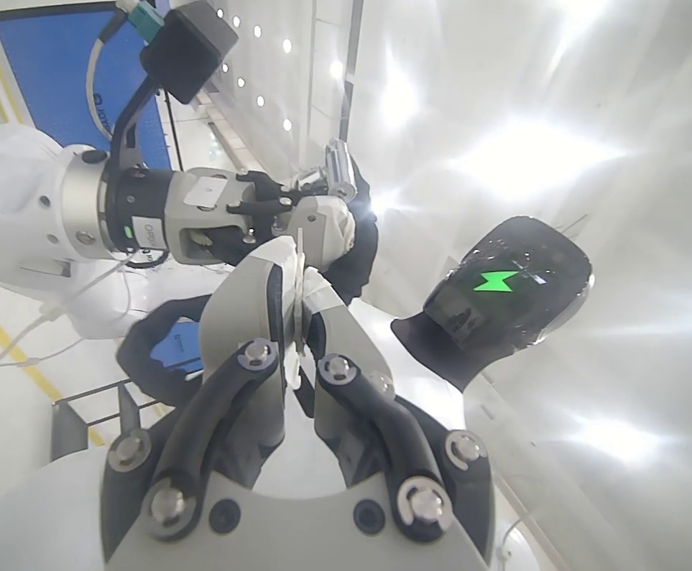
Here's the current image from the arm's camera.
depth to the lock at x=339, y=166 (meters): 0.2
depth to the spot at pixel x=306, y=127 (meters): 6.4
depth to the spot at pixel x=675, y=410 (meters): 3.6
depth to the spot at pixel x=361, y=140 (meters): 5.8
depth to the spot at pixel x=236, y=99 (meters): 7.1
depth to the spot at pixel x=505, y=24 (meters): 3.9
